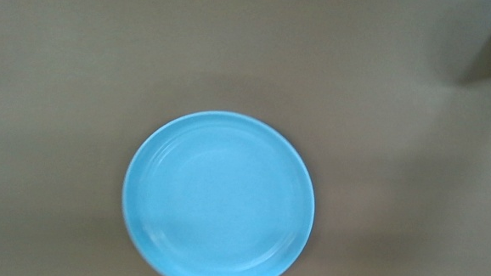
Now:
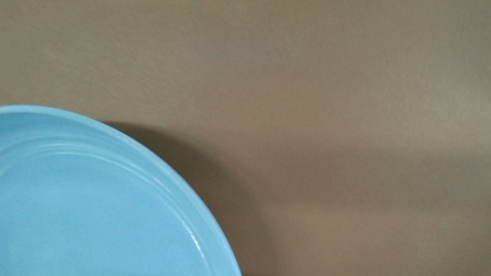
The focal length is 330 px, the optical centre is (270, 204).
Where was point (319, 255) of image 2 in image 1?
[331, 168]
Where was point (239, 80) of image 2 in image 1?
[290, 76]
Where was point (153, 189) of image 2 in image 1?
[250, 132]
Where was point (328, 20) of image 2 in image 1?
[335, 46]
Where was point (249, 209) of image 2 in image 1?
[295, 144]
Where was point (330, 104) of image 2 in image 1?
[336, 88]
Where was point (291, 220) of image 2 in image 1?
[317, 149]
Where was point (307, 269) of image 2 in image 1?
[325, 176]
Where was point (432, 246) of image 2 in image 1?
[390, 162]
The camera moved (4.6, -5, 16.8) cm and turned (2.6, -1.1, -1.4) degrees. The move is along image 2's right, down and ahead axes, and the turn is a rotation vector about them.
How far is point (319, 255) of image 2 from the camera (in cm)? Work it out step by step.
In image 1: (331, 168)
Lens distortion: small
With the camera's turn undone = (331, 168) rotated by (-2.6, 1.1, 1.4) degrees = (338, 185)
Parallax in y = 185 - 255 = -70 px
Pixels from centre = 185 - 204 = -19 px
Depth = (focal length × move down - pixels from centre × move ahead) / parallax = (330 × (-5) - (-19) × 16.8) / (-70) = (-1650 - (-319.2)) / (-70) = -1330.8 / (-70) = 19.0 cm
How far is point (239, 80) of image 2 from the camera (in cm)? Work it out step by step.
In image 1: (290, 76)
Lens distortion: small
With the camera's turn undone = (290, 76) rotated by (-2.6, 1.1, 1.4) degrees = (299, 93)
Parallax in x = 299 - 239 = 60 px
Pixels from centre = 299 - 270 = 29 px
Depth = (focal length × move right - pixels from centre × move ahead) / parallax = (330 × 4.6 - 29 × 16.8) / 60 = (1518 - 487.2) / 60 = 1030.8 / 60 = 17.2 cm
